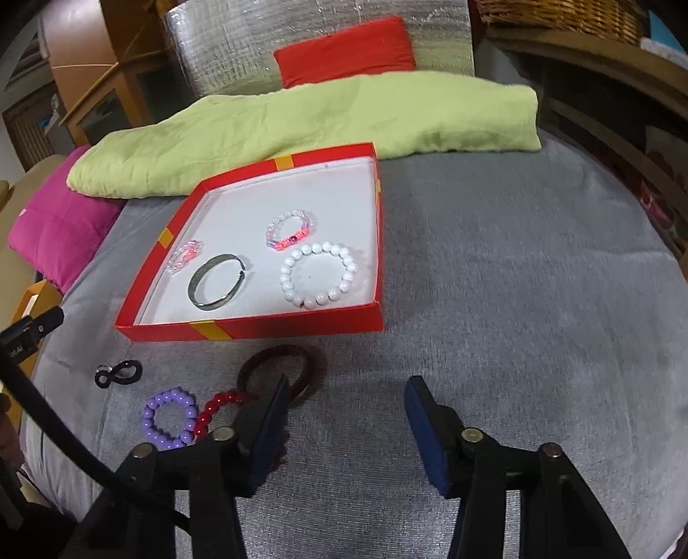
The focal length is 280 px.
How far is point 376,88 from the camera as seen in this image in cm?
37.9

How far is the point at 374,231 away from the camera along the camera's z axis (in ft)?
0.831

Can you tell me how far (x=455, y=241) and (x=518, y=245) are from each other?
60 mm

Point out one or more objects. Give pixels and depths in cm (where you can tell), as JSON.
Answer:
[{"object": "white bead bracelet", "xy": [317, 275]}, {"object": "dark brown ring", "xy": [281, 352]}, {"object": "silver bangle", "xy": [219, 281]}, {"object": "red tray", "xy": [247, 328], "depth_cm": 19.1}, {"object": "red bead bracelet", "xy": [215, 406]}, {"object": "purple bead bracelet", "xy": [169, 417]}]

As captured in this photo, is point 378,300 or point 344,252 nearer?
point 378,300

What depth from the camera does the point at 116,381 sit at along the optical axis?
0.198 meters

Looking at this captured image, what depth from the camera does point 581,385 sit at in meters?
0.128

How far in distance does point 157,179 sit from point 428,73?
1.562ft

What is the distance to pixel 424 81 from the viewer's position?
350 millimetres

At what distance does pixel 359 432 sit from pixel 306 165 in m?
0.335

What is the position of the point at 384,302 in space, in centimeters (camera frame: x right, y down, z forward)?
(2.9, 1.7, 20.3)

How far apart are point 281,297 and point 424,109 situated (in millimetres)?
319

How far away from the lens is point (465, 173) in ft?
1.033

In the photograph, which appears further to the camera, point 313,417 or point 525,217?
point 525,217

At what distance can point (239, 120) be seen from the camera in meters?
0.388

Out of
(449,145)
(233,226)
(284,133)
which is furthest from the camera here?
(284,133)

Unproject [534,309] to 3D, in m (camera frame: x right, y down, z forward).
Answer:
(0.141, 0.019, 0.175)

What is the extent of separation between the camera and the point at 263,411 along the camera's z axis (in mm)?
85
